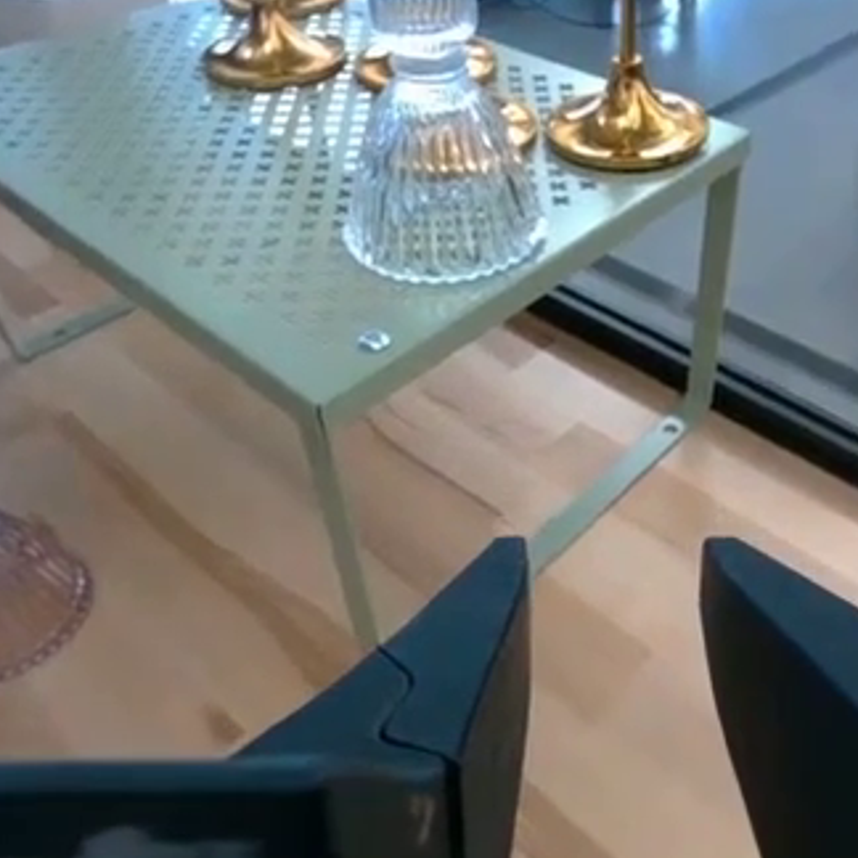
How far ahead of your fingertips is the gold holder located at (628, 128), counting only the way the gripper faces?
About 25.8 cm.
